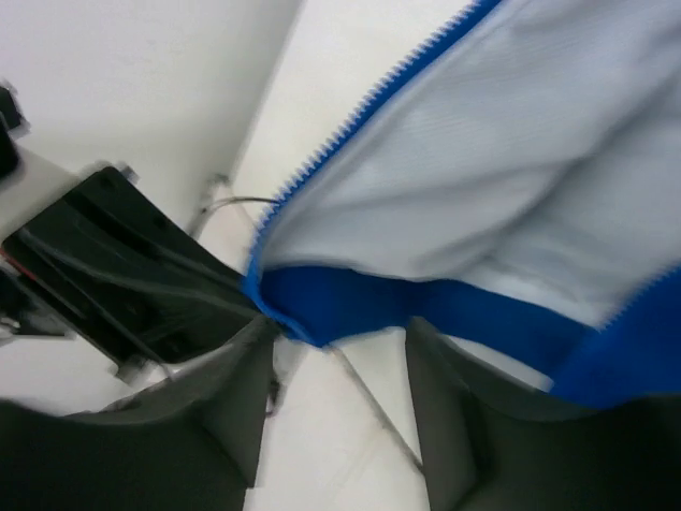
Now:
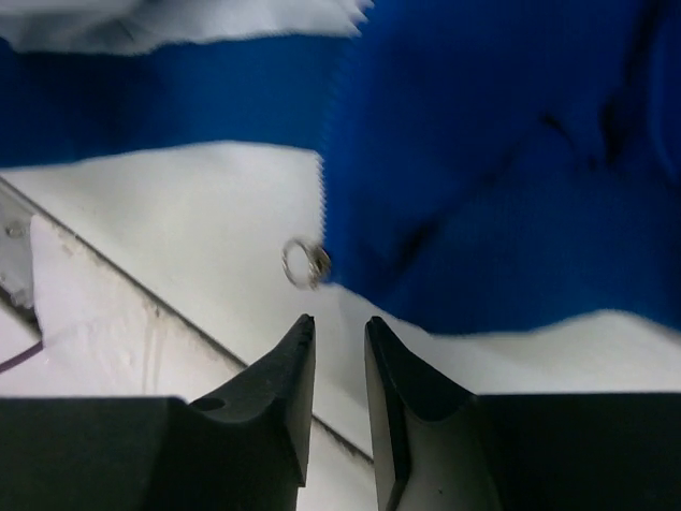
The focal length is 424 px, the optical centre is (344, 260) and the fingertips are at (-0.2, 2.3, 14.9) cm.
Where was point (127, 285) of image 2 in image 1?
[365, 397]
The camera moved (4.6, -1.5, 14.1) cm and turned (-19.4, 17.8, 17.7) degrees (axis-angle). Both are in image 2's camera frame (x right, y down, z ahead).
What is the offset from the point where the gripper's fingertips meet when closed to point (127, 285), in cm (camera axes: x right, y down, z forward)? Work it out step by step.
In image 1: (365, 397)
Lens distortion: small
Without the rotation = (365, 397) rotated by (19.4, -17.8, -17.7) degrees = (252, 259)
Parallax in x = 252 - 127 = 125 px
Pixels from centre = 252 - 344 = -92 px
Depth = (focal length * move right - pixels from centre * move ahead) / parallax = (424 * 4.6 - (-92) * 14.1) / 125 = (1950.4 - (-1297.2)) / 125 = 3247.6 / 125 = 26.0 cm
Right of the camera ~ -13.5 cm
Down from the camera ~ 1.5 cm
From the fingertips = (right, down, depth) - fingertips = (-13.5, 1.5, 26.0) - (-0.2, 2.3, 14.9) = (-13.3, -0.8, 11.1) cm
If I closed now, would that point be between the fingertips? no
